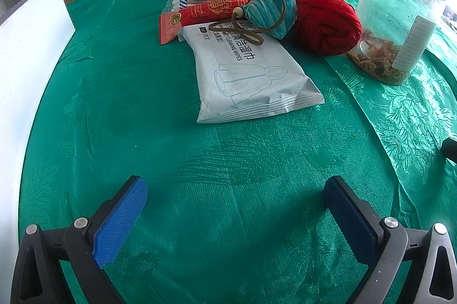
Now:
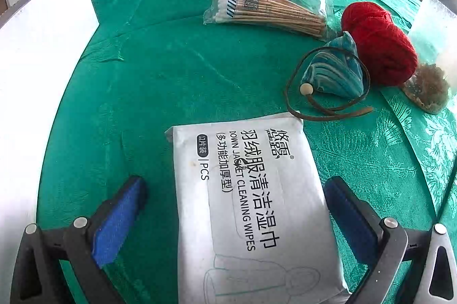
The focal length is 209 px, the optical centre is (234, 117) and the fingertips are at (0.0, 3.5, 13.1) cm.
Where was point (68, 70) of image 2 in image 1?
[48, 72]
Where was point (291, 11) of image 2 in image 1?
out of view
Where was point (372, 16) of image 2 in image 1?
out of view
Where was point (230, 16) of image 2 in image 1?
[183, 10]
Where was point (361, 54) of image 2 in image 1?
[299, 28]
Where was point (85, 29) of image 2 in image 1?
[61, 36]
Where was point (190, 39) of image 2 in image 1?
[149, 34]
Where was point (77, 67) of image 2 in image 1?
[55, 69]
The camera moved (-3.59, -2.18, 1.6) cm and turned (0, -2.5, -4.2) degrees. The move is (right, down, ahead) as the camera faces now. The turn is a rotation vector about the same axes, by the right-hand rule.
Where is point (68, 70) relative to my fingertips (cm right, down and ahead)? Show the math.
In image 1: (48, 72)
Lens distortion: too large to triangulate
Estimated depth ≈ 16.7 cm
Right of the camera ≈ -17.8 cm
Down from the camera ≈ -5.0 cm
From the fingertips = (right, down, depth) - fingertips = (-17.8, -5.0, 16.7) - (0.0, 3.5, 13.1) = (-17.8, -8.5, 3.6) cm
Between the fingers? no
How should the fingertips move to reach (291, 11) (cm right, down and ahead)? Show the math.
In image 1: out of view, so can't triangulate
Estimated depth ≈ 19.4 cm
Right of the camera ≈ 6.1 cm
Down from the camera ≈ -11.2 cm
From the fingertips = (right, down, depth) - fingertips = (6.1, -11.2, 19.4) - (0.0, 3.5, 13.1) = (6.1, -14.7, 6.3) cm
Between the fingers? no
